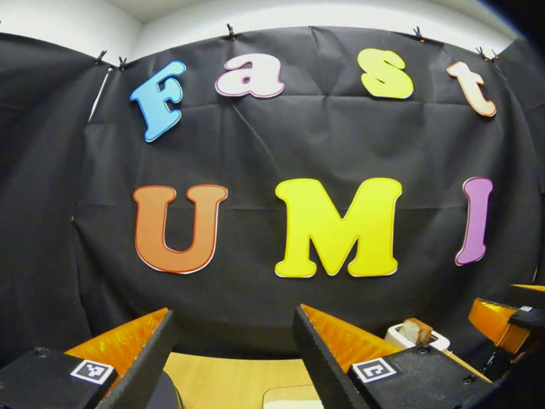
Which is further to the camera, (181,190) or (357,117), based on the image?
(181,190)

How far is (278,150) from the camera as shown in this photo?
61.5cm

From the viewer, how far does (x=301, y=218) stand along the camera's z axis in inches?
23.14

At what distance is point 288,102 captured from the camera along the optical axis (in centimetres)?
62.3

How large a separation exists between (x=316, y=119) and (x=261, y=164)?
20.8cm

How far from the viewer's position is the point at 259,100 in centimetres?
63.8

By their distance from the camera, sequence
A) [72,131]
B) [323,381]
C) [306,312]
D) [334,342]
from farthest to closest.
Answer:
[72,131] → [306,312] → [334,342] → [323,381]

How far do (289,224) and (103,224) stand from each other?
0.58 meters

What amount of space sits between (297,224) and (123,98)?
84.8cm

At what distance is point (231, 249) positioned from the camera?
0.61m

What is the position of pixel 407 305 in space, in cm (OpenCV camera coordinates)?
(38.6, 30.5, 53.1)

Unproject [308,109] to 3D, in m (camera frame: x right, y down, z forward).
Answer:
(0.107, -0.296, 0.609)

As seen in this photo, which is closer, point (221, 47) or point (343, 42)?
point (343, 42)

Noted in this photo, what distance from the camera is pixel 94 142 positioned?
0.68 m

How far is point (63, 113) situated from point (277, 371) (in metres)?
1.22

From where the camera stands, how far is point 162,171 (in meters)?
0.67

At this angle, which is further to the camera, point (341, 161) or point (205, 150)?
point (205, 150)

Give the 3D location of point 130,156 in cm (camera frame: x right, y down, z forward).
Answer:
(-47.6, -19.3, 69.4)

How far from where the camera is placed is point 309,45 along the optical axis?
639 mm

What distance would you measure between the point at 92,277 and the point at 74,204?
30.6 centimetres

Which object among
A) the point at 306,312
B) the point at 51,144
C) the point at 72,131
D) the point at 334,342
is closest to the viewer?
the point at 334,342

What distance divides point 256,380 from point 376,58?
44.08 inches

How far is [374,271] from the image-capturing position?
55.5 centimetres
